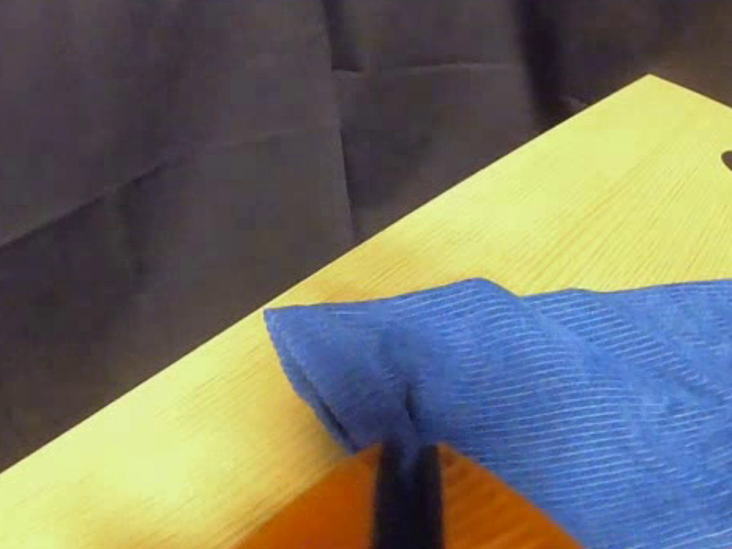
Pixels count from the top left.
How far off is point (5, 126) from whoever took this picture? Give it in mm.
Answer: It's roughly 371 millimetres from the lens.
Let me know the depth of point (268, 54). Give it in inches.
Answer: Roughly 18.7 inches.
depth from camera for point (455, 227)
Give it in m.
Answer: That's 0.269 metres.
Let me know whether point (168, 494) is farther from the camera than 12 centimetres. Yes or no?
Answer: Yes.
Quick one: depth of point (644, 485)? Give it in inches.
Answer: 5.7 inches or so.
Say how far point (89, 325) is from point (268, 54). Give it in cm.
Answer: My estimate is 39.7 centimetres.
